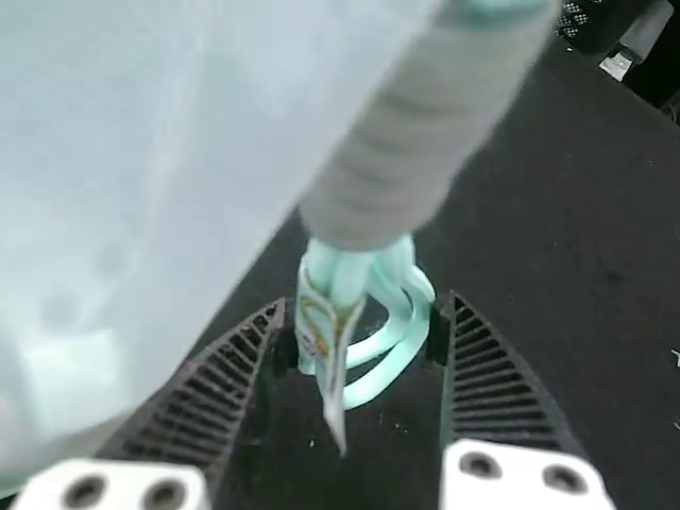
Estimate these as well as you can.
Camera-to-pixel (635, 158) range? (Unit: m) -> Depth: 0.308 m.
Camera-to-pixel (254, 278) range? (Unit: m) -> Depth: 0.219 m.
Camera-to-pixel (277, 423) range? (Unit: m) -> Depth: 0.192 m.
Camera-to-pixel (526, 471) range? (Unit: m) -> Depth: 0.074 m.
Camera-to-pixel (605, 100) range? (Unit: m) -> Depth: 0.330 m.
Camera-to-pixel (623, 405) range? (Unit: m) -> Depth: 0.226 m.
